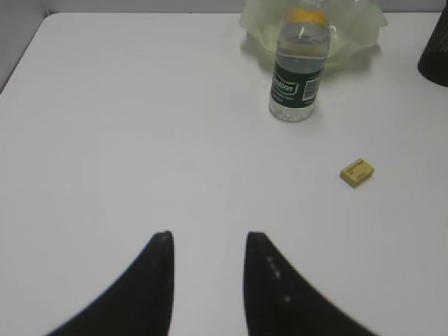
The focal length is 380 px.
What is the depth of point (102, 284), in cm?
35.8
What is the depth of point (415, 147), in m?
0.469
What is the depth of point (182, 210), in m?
0.412
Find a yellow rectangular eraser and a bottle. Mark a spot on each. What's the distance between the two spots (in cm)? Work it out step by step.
Yellow rectangular eraser: at (357, 172), depth ≈ 43.1 cm
Bottle: at (305, 34), depth ≈ 42.4 cm
Offset across the image ≈ 16.4 cm
Depth offset = 43.1 - 42.4 = 0.7 cm
Distance = √(offset across the image² + depth offset²) = √(16.4² + 0.7²) = 16.4 cm
